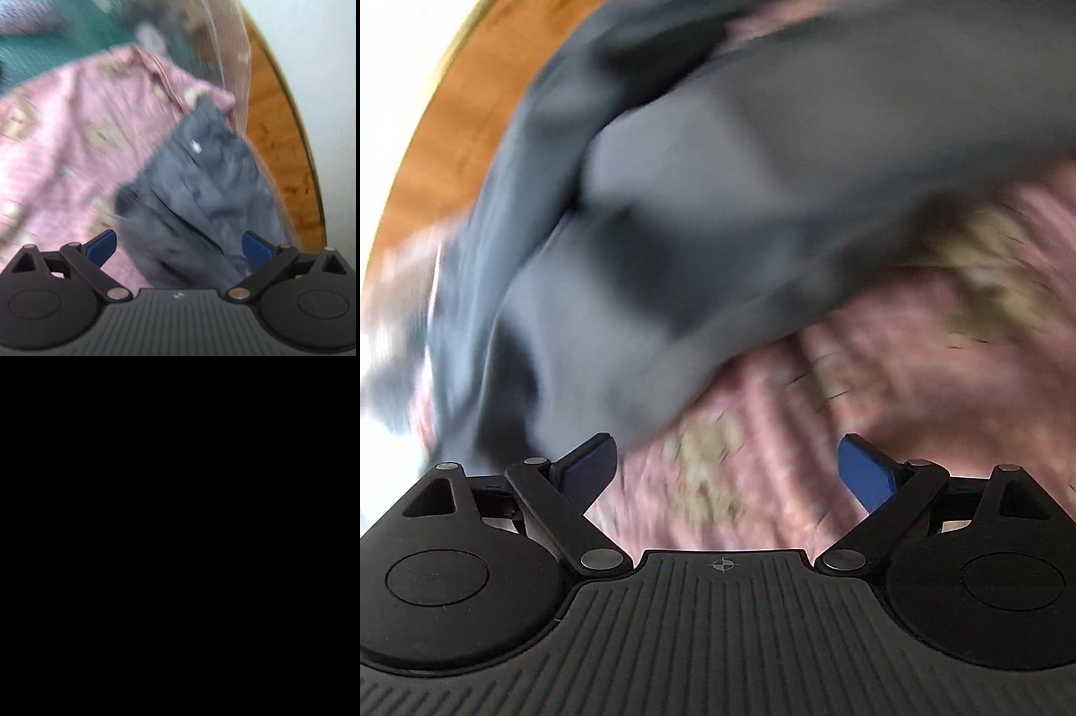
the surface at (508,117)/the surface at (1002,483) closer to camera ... The surface at (1002,483)
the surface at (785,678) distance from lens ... 3.7 centimetres
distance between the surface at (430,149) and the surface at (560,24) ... 28.6 centimetres
